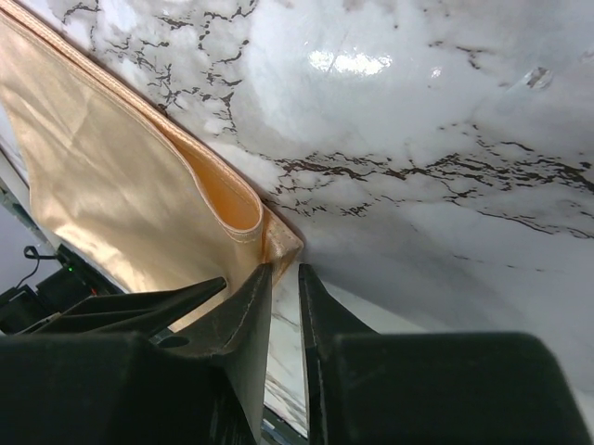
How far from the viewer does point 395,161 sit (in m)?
0.094

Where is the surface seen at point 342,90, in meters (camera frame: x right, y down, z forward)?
(0.011, -0.033, 0.091)

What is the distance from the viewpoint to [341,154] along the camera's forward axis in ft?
0.340

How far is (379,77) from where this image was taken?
83 mm

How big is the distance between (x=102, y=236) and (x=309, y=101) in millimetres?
291

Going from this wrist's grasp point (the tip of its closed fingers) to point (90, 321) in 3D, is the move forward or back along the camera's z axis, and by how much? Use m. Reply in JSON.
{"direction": "forward", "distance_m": 0.031}

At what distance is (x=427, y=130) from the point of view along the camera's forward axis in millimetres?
83

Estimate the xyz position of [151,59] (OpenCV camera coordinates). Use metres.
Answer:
(-0.054, -0.060, 0.133)

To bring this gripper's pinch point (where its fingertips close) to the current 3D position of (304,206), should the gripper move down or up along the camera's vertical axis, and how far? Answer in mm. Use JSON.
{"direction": "up", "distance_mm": 26}

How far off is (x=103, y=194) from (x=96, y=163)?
0.032 m

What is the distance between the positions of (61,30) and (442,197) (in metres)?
0.178

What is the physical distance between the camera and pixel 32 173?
312mm

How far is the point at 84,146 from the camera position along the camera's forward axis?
224mm

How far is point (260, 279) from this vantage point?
123mm

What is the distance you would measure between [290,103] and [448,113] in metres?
0.044

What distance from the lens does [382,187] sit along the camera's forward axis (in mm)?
102

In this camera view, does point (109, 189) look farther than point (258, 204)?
Yes

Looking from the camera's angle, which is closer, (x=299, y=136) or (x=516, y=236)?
(x=516, y=236)

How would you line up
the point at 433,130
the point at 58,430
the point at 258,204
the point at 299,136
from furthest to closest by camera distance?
the point at 258,204, the point at 299,136, the point at 433,130, the point at 58,430

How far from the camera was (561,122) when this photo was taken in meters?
0.066

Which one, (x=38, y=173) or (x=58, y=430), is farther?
(x=38, y=173)

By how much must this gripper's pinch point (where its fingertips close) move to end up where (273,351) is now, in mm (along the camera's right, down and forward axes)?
(-12, 66, 96)

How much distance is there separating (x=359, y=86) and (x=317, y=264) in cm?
7.7

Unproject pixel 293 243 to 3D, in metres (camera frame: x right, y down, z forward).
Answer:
(-0.002, 0.007, 0.143)

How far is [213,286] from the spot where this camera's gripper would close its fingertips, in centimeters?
6.4

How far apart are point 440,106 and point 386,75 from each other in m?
0.014

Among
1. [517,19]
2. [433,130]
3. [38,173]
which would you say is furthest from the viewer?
[38,173]
